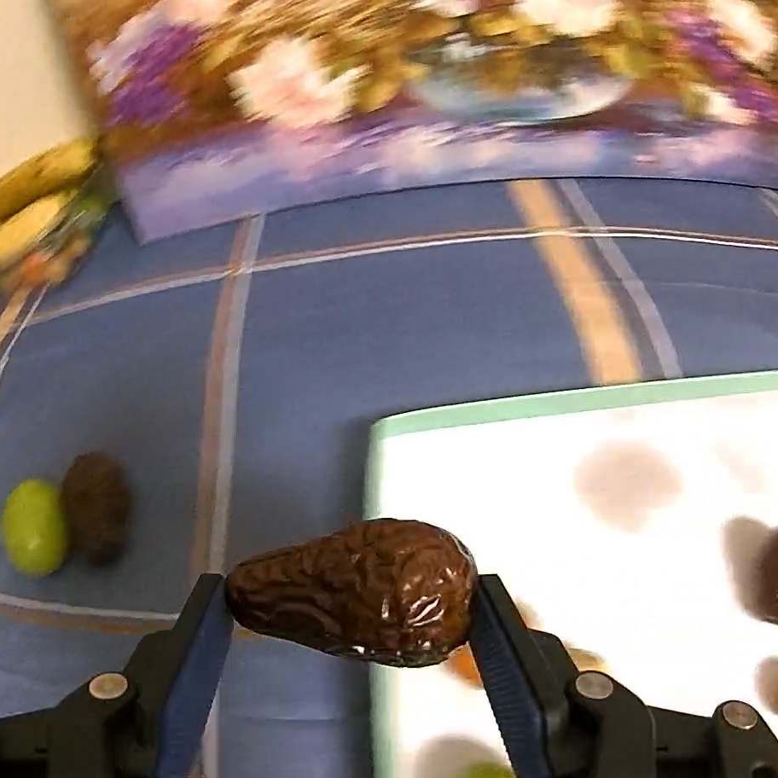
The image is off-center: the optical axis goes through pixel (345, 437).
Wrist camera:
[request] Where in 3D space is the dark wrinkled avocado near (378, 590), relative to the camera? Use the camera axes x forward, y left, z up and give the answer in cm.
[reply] (10.2, -0.7, -2.8)
